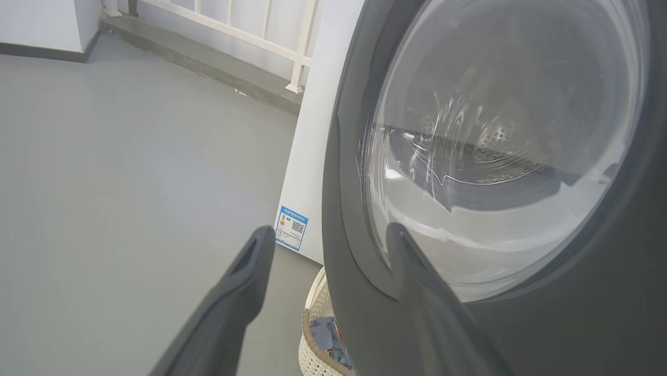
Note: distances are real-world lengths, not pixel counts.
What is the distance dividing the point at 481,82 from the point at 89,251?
2.446ft

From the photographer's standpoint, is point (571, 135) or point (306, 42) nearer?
point (571, 135)

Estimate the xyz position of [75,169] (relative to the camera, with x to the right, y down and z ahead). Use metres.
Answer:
(-0.620, -0.044, 0.669)

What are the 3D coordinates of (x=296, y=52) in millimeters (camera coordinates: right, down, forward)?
(-159, -589, 1228)

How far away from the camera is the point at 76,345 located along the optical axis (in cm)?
41.7

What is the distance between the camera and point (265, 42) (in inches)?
49.17

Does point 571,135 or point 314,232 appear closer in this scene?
point 571,135

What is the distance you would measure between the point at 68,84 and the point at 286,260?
0.984 meters

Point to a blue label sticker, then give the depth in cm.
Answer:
[292,227], 61.2 cm

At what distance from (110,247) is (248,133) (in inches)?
23.01

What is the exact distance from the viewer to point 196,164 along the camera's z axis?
0.816 m

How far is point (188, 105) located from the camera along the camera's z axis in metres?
1.059

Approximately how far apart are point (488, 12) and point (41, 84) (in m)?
1.282

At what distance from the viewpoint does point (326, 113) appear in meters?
0.460

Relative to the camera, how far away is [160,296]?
1.682 ft

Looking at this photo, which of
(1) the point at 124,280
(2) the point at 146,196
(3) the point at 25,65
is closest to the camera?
(1) the point at 124,280

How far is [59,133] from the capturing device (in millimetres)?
745

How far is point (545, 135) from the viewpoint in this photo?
1.364ft
